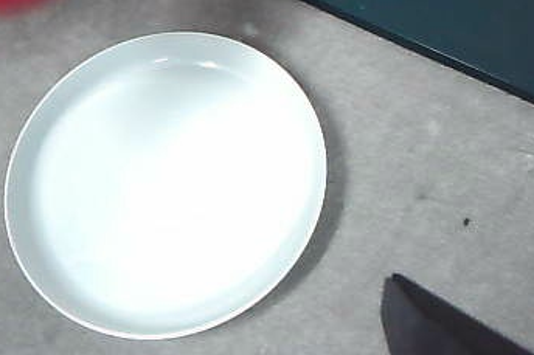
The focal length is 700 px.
Q1. How much is the width of the white plate at (166, 172)?
A1. Maybe 7.3 in.

